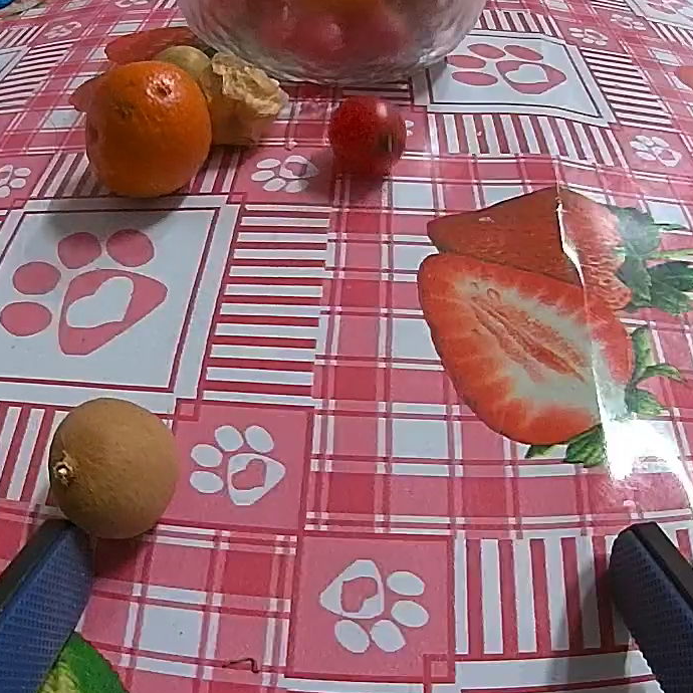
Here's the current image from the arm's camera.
> In the wrist camera image, does the tan husked fruit @ 110,466 need to be moved right or left to be at the small red tomato @ 368,126?
Right
> To drag the tan husked fruit @ 110,466 across to the small red tomato @ 368,126, does it go up or down in the image?
Up
> Is a finger opening of 10 mm wide enough for the small red tomato @ 368,126?
Nope
> Is the small red tomato @ 368,126 at a smaller or larger distance from the camera than the tan husked fruit @ 110,466? Say closer or farther.
Farther
